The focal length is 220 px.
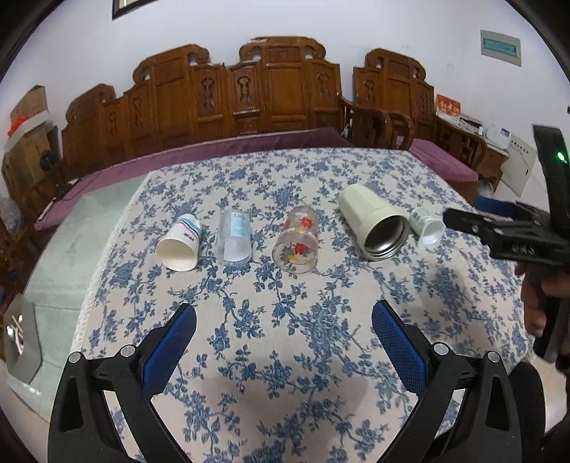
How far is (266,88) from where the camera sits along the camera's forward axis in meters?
1.075

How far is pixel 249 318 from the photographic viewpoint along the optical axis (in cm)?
28.4

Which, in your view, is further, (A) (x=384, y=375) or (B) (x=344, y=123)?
(B) (x=344, y=123)

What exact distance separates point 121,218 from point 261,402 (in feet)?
1.759

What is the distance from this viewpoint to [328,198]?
0.482m

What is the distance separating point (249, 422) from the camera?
182mm

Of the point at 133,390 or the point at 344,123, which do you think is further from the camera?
the point at 344,123

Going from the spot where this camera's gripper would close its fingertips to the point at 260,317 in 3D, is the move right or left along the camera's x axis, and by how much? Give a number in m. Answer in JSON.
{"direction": "left", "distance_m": 0.032}

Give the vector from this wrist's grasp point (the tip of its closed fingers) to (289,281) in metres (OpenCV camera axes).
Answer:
(0.007, 0.024, 0.196)

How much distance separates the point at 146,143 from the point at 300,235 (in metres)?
1.383

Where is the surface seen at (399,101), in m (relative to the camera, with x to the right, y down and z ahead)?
(0.814, -1.003, 1.162)

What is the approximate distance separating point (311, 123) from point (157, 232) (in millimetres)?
1166

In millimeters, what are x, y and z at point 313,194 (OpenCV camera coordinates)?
(67, -109, 494)

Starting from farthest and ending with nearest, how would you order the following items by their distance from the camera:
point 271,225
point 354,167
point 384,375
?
point 354,167, point 271,225, point 384,375

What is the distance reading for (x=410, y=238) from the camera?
1.274ft

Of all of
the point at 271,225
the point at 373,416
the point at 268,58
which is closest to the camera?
the point at 373,416

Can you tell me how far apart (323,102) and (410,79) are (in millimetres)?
742

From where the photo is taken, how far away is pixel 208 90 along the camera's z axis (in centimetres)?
103.0

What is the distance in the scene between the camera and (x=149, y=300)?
0.971 feet

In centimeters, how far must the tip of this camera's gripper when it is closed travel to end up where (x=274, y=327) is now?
16.4

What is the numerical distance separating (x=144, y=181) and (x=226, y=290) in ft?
1.749

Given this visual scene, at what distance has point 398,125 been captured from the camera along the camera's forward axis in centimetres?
89.5

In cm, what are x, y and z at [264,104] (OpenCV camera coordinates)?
(-12.4, -83.1, 112.7)

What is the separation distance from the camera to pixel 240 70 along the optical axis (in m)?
0.995

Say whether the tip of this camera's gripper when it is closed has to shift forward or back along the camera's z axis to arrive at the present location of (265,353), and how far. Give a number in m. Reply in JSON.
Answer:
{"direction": "forward", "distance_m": 0.118}

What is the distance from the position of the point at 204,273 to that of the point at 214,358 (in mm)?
145

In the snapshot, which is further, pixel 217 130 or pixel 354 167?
pixel 217 130
